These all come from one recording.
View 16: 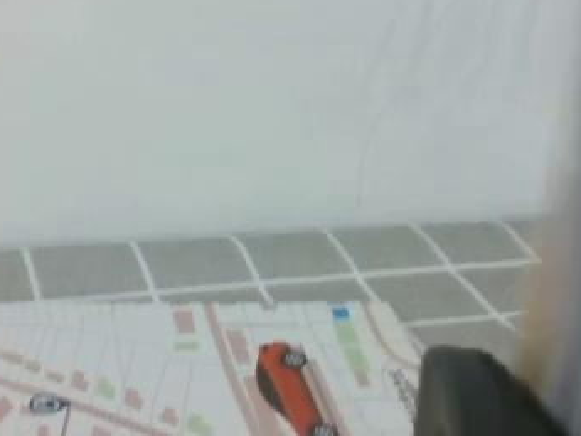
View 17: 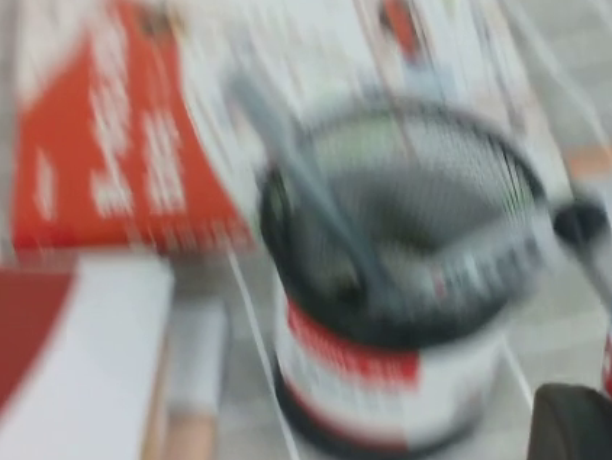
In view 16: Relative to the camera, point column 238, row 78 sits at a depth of 43.6 cm.
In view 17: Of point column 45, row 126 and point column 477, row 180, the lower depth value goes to point column 477, row 180.
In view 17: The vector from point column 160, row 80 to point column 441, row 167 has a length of 18.4 cm.
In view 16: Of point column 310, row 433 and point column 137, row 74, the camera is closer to point column 310, row 433.
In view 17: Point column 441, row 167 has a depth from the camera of 30.5 cm.
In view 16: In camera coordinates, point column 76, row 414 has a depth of 33.7 cm.
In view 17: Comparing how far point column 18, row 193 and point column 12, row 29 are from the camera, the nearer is point column 18, row 193.
